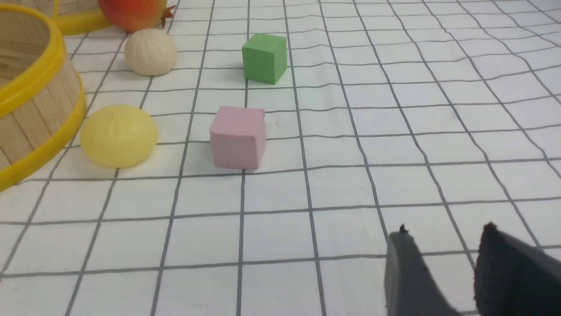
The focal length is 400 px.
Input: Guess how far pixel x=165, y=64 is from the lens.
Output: approximately 40.0 cm
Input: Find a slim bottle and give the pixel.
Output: not visible
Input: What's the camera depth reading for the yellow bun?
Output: approximately 29.0 cm
